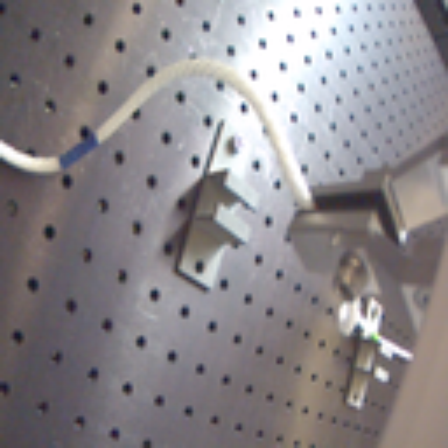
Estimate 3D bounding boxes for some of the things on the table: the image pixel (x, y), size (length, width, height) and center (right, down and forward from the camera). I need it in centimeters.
- gray metal bracket: [215, 225], [8.4, 3.1, 2.9], [0.1, -0.9, 24.9] cm

